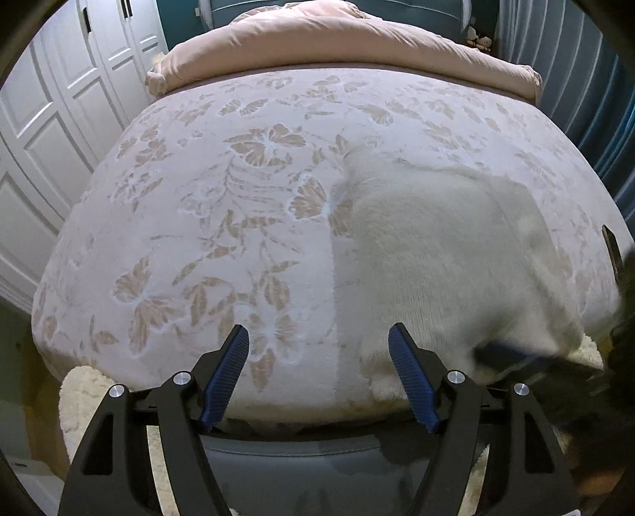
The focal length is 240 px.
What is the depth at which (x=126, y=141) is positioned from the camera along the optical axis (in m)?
0.432

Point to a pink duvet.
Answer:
(349, 47)

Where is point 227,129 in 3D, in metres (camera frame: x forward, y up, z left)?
(0.402, 0.267, 0.180)

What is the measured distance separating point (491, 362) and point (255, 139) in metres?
0.441

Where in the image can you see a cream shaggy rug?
[83,392]

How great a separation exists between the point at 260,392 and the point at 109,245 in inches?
12.32

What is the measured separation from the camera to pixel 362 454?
0.191m

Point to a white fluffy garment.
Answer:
[429, 254]

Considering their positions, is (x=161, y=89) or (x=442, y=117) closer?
(x=442, y=117)

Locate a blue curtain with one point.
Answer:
[587, 79]

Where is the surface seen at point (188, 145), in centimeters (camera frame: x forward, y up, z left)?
(38.5, 23.5, 25.3)

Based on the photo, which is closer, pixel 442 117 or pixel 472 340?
pixel 472 340

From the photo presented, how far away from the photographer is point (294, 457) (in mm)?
190

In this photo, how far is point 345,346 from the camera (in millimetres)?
213

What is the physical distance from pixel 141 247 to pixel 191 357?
17.3cm

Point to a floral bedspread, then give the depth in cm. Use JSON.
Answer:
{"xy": [222, 237], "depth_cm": 27.1}

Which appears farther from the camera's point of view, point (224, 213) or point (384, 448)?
point (224, 213)

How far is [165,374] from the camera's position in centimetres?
19.7

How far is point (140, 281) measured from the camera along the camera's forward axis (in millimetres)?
243

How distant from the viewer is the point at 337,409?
0.198m

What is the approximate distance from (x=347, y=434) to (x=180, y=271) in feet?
0.851

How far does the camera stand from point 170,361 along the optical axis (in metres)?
0.203
